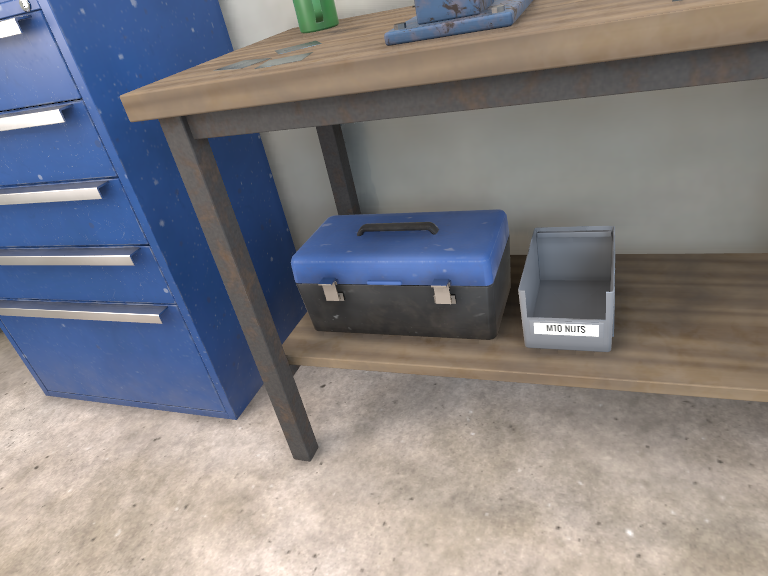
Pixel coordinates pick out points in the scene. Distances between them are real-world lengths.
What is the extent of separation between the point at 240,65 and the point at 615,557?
974mm

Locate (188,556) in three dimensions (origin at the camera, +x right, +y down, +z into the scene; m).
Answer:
(-0.375, 0.515, 1.067)

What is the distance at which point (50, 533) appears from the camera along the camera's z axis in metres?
1.183

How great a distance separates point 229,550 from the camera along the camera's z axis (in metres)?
1.061

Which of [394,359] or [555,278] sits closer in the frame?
[394,359]

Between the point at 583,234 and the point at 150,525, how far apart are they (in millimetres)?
1055

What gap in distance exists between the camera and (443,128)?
4.195 ft

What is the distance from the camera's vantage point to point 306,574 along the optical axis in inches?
38.88

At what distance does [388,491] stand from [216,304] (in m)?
0.574

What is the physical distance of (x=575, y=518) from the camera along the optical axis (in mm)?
979

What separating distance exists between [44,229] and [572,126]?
1.164 meters

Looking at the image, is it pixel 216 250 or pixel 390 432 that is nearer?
pixel 216 250

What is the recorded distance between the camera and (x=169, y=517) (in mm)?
1157

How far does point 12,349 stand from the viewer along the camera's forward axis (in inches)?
75.46

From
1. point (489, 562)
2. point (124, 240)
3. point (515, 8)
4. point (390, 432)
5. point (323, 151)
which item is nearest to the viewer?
point (515, 8)

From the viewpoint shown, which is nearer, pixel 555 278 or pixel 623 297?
pixel 623 297

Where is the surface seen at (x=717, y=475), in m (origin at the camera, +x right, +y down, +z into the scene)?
(0.597, 0.335, 0.996)

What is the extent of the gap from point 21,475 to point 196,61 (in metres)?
1.073

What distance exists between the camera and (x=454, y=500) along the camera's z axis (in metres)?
1.058

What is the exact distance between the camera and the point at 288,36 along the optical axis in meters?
1.089

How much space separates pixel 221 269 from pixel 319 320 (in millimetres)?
253

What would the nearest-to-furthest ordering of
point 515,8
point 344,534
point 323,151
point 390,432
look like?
point 515,8 → point 344,534 → point 390,432 → point 323,151

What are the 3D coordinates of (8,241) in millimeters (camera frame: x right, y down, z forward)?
(-867, -107, 1285)
